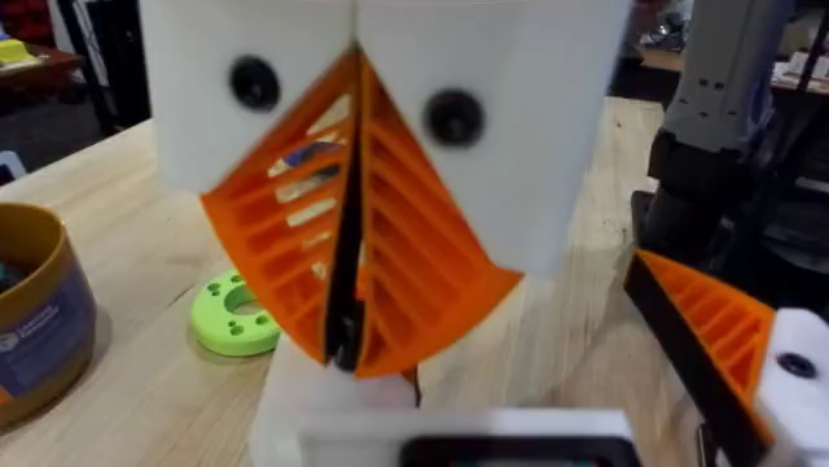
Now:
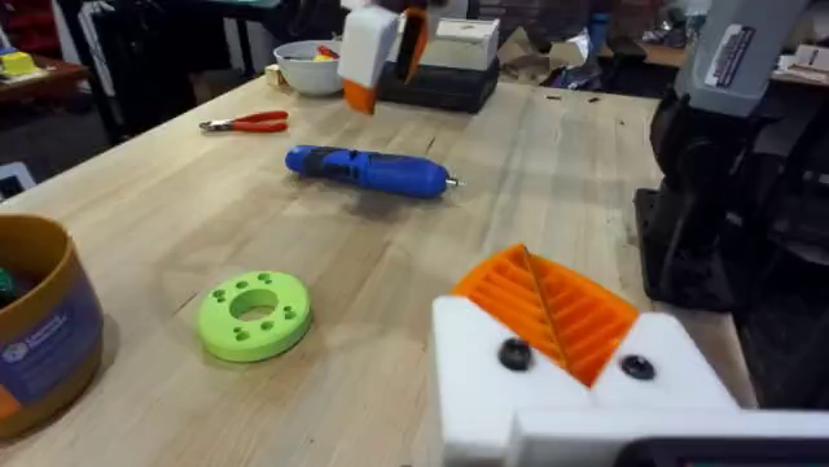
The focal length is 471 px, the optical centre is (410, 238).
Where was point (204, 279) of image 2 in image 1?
[199, 272]
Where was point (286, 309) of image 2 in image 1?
hidden
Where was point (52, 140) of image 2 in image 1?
[44, 130]
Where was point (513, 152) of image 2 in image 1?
hidden
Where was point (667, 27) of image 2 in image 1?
[664, 32]
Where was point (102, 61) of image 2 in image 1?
[97, 51]
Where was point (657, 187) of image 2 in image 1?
[653, 190]
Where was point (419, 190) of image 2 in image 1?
hidden
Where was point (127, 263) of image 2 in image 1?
[121, 255]
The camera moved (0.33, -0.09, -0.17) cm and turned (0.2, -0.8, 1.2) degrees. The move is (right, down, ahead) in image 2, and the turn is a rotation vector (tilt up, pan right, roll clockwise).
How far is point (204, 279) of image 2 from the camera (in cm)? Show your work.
Match in image 1: (199, 272)
Lens distortion: small
Corrected for the turn = (199, 272) rotated by (-0.2, 0.8, -1.2) degrees = (208, 278)
Disparity in x = 208 - 204 = 4 px, too small to triangulate
Depth ≈ 43.6 cm
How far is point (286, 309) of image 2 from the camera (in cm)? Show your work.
Match in image 1: hidden, so can't triangulate
Depth ≈ 38.0 cm
